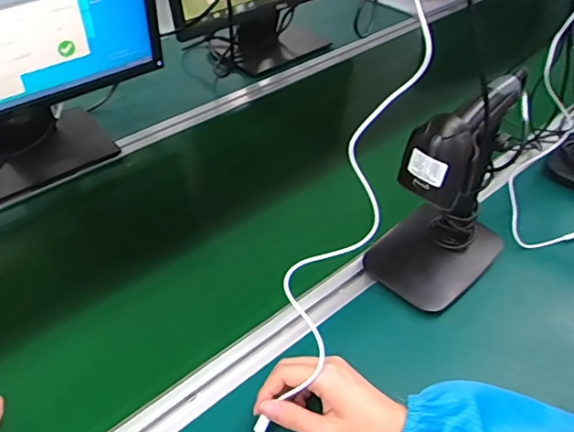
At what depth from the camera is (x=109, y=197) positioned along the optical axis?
41.73 inches

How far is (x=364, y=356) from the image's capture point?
595 mm

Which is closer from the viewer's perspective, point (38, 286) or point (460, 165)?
point (460, 165)

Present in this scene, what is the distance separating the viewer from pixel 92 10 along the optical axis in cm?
75.3

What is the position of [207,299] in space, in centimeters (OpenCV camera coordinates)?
(-13.7, 14.5, 89.7)

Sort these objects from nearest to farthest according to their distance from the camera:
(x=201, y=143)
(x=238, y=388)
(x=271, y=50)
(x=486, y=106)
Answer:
(x=486, y=106), (x=238, y=388), (x=201, y=143), (x=271, y=50)

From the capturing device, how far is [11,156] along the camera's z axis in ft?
2.726

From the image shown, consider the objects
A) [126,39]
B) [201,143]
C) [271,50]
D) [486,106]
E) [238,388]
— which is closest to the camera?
[486,106]

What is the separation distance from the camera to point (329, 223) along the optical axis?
0.800 metres

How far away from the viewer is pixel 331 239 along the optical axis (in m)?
0.806

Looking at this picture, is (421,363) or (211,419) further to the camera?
(421,363)

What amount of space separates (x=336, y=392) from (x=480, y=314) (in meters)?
0.231

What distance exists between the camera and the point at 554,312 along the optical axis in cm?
60.7

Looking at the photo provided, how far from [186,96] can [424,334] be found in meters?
0.661

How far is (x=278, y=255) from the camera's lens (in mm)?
862

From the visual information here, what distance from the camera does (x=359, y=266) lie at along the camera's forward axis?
2.166 feet

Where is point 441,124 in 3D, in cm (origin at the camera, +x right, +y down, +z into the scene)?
(14.7, -8.7, 49.4)

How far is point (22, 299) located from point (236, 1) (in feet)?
2.406

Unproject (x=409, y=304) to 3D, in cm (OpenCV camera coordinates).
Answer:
(14.6, 10.5, 61.8)

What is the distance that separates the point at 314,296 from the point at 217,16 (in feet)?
1.975

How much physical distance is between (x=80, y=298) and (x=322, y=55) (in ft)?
2.322

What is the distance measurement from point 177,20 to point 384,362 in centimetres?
69.4

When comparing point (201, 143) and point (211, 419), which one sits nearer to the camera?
point (211, 419)
